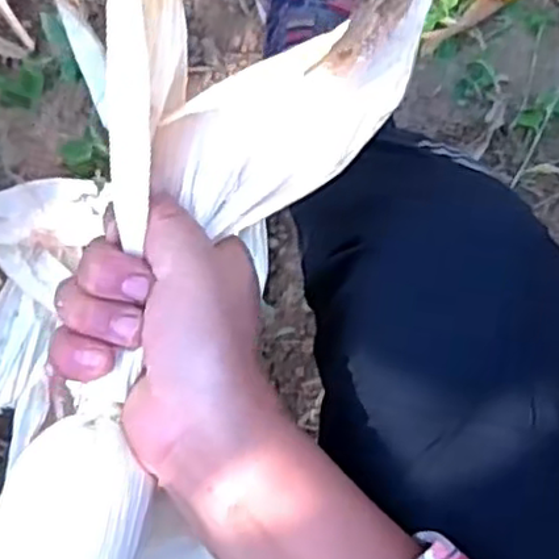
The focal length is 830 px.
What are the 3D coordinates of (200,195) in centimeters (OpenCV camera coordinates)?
(-3.3, -3.7, 36.4)

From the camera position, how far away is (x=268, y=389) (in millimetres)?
331

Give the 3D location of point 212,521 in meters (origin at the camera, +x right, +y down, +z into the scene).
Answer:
(-0.025, 0.093, 0.329)

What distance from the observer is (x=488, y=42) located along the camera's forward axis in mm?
767

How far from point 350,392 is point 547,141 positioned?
49.5 centimetres

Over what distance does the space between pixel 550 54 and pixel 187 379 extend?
0.590 metres

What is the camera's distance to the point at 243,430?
31.9 cm

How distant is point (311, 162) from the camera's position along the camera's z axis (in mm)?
343

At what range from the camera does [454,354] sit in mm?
333

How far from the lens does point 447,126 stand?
77.4cm

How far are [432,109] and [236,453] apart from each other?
0.537 m

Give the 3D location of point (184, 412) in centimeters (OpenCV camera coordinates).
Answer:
(-3.4, 5.0, 32.2)

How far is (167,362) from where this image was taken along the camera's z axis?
32.5 centimetres

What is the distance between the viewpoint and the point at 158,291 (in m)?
0.335

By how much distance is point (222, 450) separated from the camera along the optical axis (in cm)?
32.1

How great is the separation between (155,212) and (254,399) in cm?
8.7
